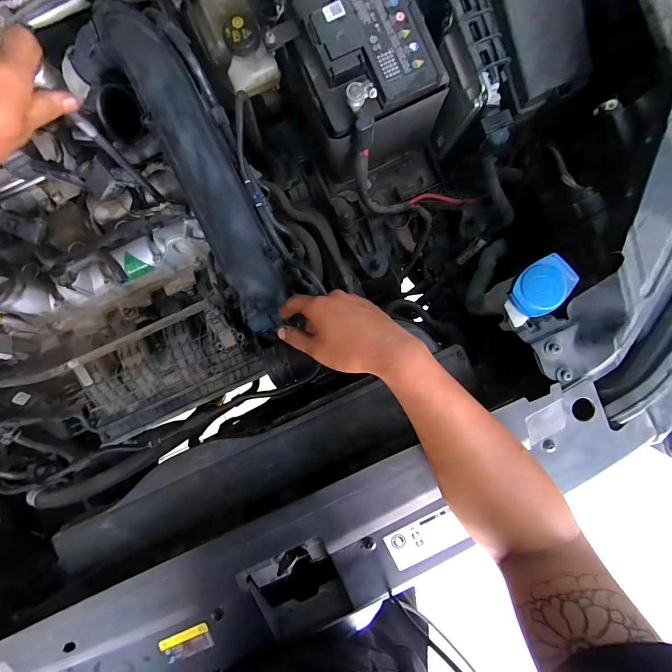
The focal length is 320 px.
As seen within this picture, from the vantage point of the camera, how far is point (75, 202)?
513 mm

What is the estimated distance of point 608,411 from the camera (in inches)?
14.74

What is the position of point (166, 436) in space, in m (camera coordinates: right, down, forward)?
(-0.252, 0.150, 0.470)

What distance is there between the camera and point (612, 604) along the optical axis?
0.24 metres

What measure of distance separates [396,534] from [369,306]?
0.906ft

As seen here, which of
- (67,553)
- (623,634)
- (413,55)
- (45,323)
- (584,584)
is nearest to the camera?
(623,634)

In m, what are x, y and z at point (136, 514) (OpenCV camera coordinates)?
(-0.290, 0.259, 0.460)

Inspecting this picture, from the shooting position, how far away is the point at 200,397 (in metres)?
0.55

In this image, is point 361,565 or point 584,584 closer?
point 584,584

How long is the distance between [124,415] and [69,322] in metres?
0.18

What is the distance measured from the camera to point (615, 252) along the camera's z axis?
0.35 metres

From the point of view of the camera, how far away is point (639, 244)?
1.110 ft

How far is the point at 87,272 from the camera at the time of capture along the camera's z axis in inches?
18.95

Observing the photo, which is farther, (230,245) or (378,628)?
(378,628)

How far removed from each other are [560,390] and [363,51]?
0.48 metres

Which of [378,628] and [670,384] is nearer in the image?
[670,384]

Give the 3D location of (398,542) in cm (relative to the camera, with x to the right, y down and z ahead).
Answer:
(7.5, 24.7, 37.9)

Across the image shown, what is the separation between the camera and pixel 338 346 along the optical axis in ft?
1.00

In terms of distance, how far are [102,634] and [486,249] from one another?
2.605 feet

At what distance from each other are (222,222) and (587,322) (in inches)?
18.31

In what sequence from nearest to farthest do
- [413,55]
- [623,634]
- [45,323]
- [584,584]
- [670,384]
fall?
[623,634] < [584,584] < [670,384] < [413,55] < [45,323]

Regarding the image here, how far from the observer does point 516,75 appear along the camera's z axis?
0.42 m

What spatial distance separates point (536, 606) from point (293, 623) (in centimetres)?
28.6
